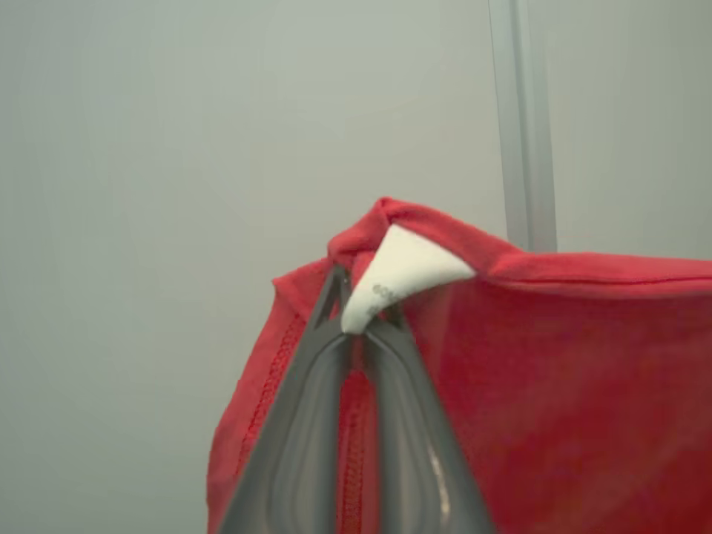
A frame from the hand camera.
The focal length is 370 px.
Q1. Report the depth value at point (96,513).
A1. Maybe 417 millimetres.

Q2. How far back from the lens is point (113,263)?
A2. Close to 383 millimetres.

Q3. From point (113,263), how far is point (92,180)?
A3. They're about 91 millimetres apart.

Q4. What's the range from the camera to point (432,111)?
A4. 427 millimetres from the camera.

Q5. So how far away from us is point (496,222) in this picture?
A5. About 460 millimetres from the camera.

